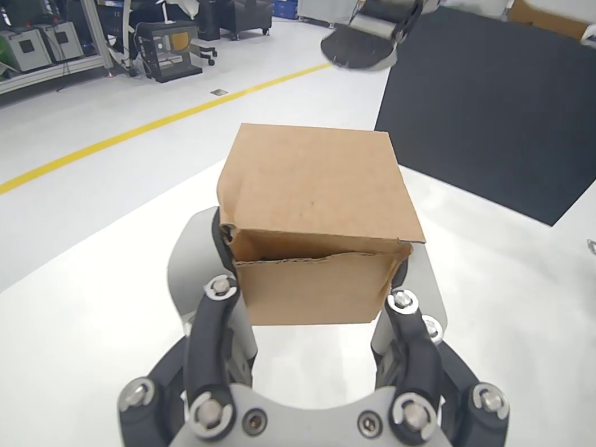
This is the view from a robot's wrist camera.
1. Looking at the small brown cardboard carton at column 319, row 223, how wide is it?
75 mm
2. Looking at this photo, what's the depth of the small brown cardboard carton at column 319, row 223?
101 mm
